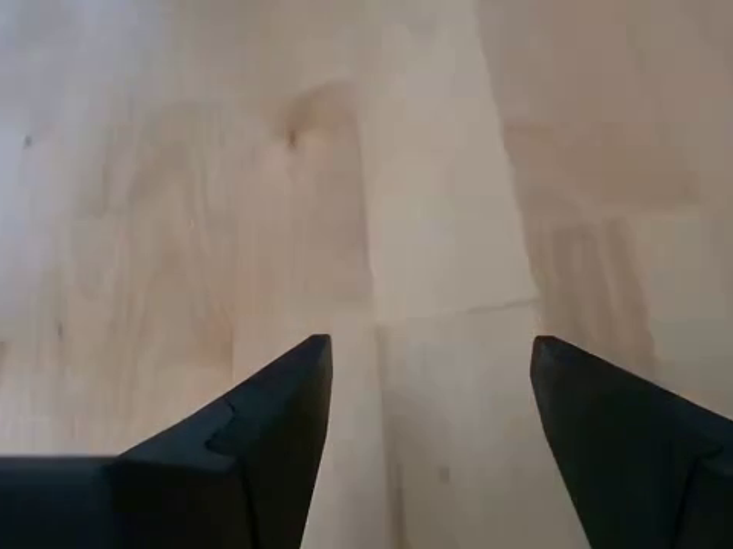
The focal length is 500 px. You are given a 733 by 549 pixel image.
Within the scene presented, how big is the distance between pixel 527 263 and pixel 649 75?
7.4 centimetres

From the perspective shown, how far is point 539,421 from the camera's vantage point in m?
0.125

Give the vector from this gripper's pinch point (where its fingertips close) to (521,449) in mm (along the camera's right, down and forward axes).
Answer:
(25, 24, 15)

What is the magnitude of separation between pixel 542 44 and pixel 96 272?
179 millimetres

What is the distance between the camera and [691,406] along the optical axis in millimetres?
70

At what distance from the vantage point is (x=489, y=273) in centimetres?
14.3

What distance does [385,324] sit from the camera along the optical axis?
146 millimetres

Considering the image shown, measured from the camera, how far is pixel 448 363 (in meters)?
0.137

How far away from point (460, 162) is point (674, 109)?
0.066 metres

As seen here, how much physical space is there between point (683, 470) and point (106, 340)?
0.172 m

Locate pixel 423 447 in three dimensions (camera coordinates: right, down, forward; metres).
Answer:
(0.015, 0.046, 0.130)

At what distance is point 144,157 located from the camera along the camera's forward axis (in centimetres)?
20.0

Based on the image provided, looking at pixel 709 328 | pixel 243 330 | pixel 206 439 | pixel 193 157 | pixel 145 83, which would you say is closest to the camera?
pixel 206 439

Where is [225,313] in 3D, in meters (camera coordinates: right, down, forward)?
(-0.046, 0.013, 0.163)

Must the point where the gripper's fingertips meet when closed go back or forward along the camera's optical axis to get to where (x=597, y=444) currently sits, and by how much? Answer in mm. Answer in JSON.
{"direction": "back", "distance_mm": 31}

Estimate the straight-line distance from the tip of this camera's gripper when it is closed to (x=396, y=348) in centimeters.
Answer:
3.4

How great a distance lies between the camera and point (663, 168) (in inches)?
5.48

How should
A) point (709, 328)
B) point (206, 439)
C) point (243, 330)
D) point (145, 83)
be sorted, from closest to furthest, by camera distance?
point (206, 439), point (709, 328), point (243, 330), point (145, 83)

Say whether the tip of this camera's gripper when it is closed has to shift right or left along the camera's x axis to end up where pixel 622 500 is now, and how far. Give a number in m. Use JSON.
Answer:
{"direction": "right", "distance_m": 0.024}

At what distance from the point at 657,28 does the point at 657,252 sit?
8.0cm

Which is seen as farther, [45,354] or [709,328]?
[45,354]

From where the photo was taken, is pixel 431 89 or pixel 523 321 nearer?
pixel 523 321

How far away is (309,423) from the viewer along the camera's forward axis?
0.087 meters

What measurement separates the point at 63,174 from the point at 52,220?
0.071ft

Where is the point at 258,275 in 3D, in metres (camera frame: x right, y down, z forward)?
(-0.035, 0.000, 0.165)

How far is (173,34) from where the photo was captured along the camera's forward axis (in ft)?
0.737

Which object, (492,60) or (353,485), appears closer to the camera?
(353,485)
